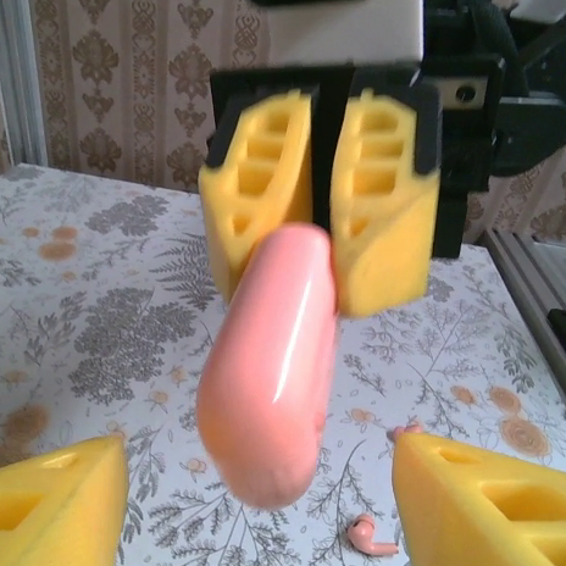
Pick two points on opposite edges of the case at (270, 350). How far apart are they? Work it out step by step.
Actual size ≈ 5.9 cm
Opposite edges: (245, 503), (292, 224)
Apparent size = sqrt((292 - 245)^2 + (503 - 224)^2) = 283 px
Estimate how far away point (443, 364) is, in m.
0.456
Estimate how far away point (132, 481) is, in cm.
31.8
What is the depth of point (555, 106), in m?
0.215
